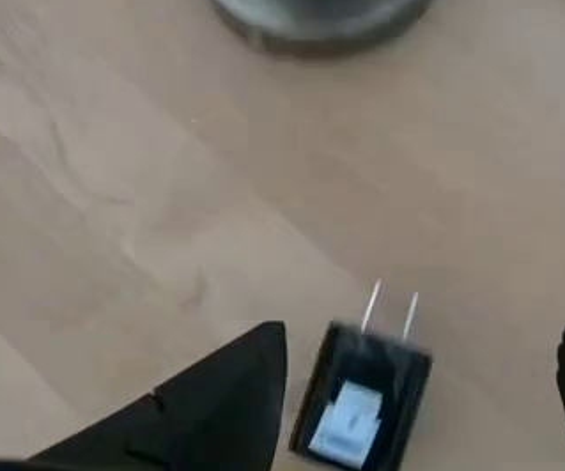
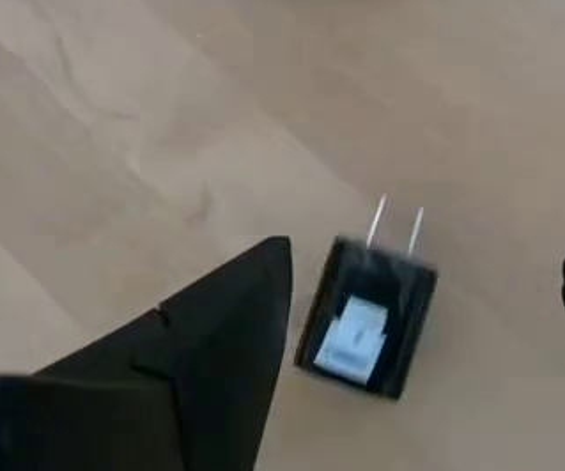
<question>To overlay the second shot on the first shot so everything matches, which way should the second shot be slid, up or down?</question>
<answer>down</answer>
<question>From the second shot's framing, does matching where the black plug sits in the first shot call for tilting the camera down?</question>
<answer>no</answer>
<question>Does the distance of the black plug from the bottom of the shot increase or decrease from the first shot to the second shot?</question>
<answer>increase</answer>
